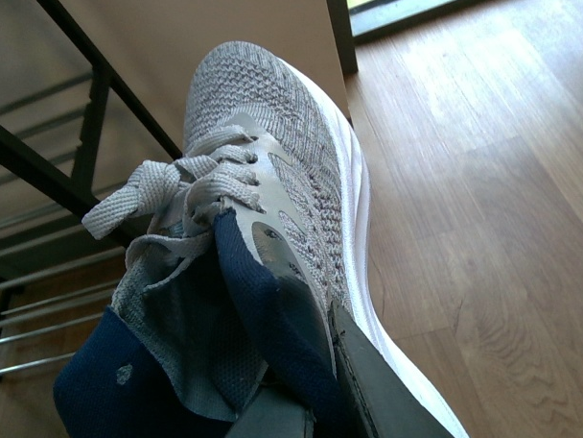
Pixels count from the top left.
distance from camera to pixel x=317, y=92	0.17m
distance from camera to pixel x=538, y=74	0.77m
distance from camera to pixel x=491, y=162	0.69m
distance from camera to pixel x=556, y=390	0.49m
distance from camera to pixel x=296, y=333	0.07m
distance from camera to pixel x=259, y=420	0.06m
